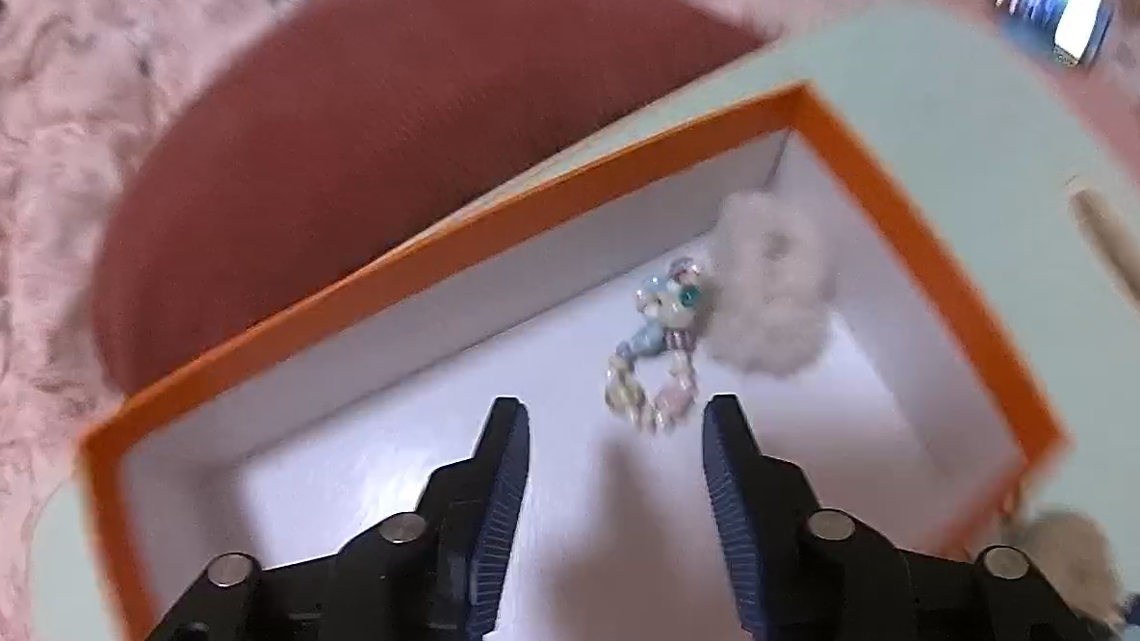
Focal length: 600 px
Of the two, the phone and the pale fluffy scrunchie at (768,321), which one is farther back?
I think the phone.

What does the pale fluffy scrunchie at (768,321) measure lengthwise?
I make the pale fluffy scrunchie at (768,321) about 0.057 m.

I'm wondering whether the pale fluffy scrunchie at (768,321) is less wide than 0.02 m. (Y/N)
N

